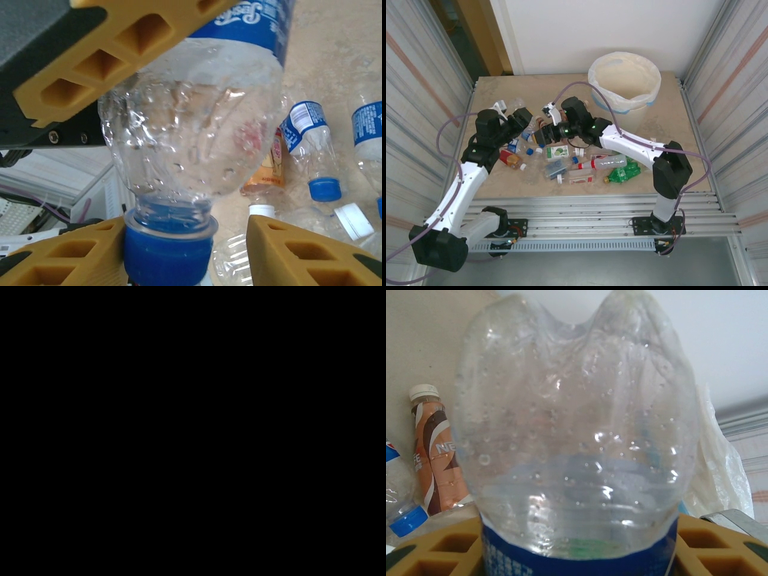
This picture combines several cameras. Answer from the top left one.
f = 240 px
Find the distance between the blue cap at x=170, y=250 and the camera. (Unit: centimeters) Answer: 6.9 cm
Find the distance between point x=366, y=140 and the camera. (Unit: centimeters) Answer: 23.1 cm
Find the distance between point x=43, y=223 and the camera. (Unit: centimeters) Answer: 79.5 cm
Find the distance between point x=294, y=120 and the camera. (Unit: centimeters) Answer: 28.9 cm
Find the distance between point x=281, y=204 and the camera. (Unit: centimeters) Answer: 31.1 cm
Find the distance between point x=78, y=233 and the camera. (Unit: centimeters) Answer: 7.5 cm
